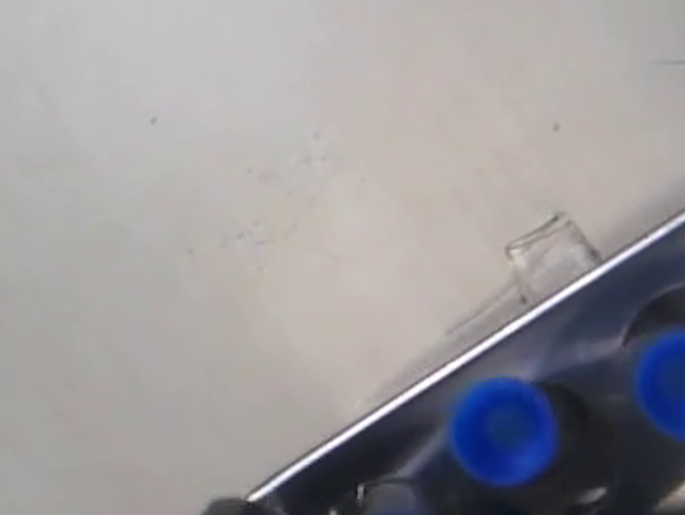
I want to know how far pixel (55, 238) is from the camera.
Approx. 246 mm

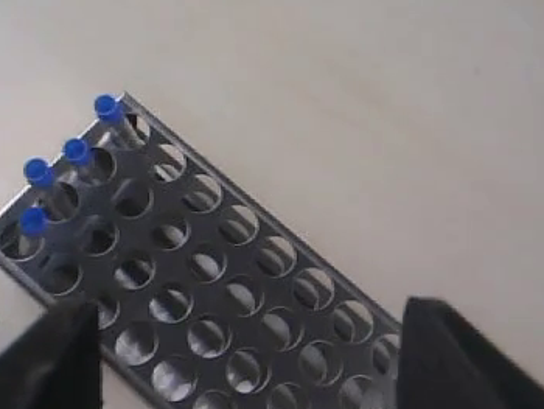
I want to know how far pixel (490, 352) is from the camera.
Approx. 101 mm

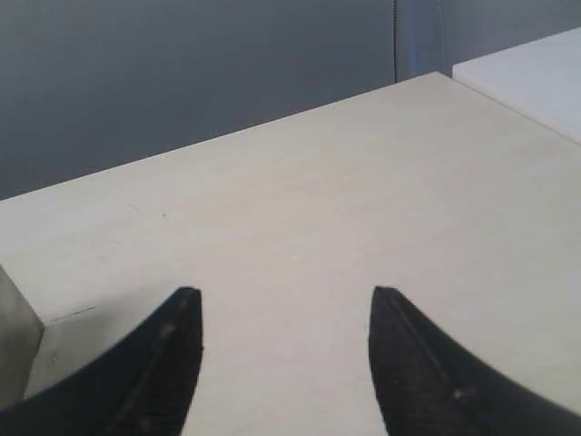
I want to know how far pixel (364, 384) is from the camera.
Approx. 298 mm

